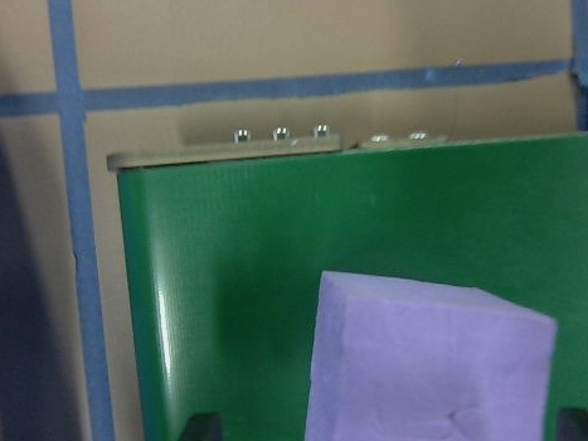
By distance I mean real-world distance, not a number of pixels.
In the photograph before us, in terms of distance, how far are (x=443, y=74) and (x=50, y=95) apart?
178 millimetres

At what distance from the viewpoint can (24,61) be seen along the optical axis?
0.870 feet

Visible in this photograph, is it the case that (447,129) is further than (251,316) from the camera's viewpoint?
Yes

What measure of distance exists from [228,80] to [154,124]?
0.127ft

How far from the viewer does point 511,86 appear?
0.273m

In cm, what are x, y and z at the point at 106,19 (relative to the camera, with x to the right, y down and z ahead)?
(-8.3, -8.9, 26.5)

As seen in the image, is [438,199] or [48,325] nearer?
[438,199]

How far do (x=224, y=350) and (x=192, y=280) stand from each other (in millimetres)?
27

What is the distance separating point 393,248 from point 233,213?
58mm

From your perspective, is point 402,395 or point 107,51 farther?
point 107,51

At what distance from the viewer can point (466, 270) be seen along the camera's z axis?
0.682 feet

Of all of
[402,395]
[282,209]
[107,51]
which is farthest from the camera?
[107,51]

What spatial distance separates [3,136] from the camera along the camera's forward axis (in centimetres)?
26.6

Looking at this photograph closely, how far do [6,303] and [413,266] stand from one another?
0.183 m

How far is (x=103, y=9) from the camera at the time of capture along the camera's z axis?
0.265m

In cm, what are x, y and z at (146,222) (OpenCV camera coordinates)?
(-5.0, 0.1, 20.3)

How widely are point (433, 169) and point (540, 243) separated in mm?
49

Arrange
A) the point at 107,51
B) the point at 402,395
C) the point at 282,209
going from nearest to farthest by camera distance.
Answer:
1. the point at 402,395
2. the point at 282,209
3. the point at 107,51

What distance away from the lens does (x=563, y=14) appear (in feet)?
0.893

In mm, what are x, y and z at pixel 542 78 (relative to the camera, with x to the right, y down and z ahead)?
(120, -69, 273)

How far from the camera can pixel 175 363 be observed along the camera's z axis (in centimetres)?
20.6

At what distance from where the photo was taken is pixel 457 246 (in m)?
0.207

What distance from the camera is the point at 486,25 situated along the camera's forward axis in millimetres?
271
